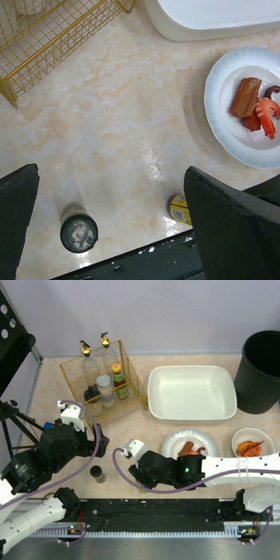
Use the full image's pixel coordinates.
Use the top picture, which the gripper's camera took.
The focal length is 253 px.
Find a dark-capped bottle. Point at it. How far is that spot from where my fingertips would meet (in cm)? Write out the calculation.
Where the fingertips would meet: pixel (108, 173), depth: about 14.9 cm
Dark-capped bottle: pixel (78, 234), depth: about 27.0 cm
Ahead = object depth - fingertip depth = 27.0 - 14.9 = 12.1 cm
Right of the fingertips: about -3.2 cm
Down from the fingertips: about 8.2 cm
Total distance = sqrt(ahead^2 + right^2 + down^2) = sqrt(12.1^2 + (-3.2)^2 + 8.2^2) = 15.0 cm
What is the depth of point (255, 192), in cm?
25.0
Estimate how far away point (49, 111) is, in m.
0.386
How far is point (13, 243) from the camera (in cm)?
11.3
